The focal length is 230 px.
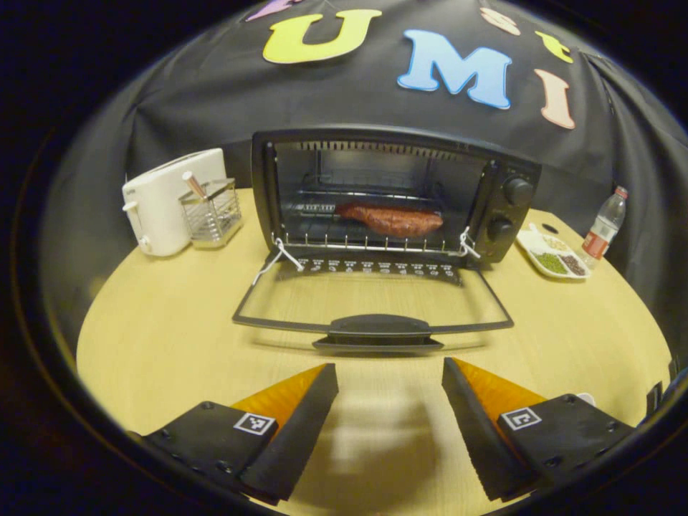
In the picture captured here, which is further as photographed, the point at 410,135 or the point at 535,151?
the point at 535,151

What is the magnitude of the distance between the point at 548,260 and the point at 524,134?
1.607 ft

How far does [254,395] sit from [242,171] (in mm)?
697

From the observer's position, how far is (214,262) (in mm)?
367

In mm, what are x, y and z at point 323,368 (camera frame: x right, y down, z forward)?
(-16, 81, 135)

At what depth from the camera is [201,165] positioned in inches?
14.69

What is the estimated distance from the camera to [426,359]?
0.664 feet

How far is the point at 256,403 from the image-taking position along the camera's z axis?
0.289 feet

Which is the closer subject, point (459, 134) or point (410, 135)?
point (410, 135)

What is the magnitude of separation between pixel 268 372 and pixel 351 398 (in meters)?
0.088

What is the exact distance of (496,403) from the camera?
0.224 ft

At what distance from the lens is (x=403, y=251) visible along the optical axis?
12.50 inches

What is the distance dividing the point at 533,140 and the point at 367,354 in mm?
810

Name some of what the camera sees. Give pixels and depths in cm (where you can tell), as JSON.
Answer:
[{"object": "white toaster", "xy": [163, 201]}, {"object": "water bottle", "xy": [605, 223]}, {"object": "black electric oven", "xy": [507, 197], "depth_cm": 21.7}, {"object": "wire holder", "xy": [212, 211]}]

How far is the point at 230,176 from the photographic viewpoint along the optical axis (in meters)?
0.623

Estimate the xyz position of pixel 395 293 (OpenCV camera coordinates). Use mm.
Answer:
(63, 50, 277)

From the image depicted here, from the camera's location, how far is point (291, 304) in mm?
264

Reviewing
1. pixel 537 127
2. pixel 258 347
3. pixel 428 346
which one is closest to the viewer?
pixel 428 346
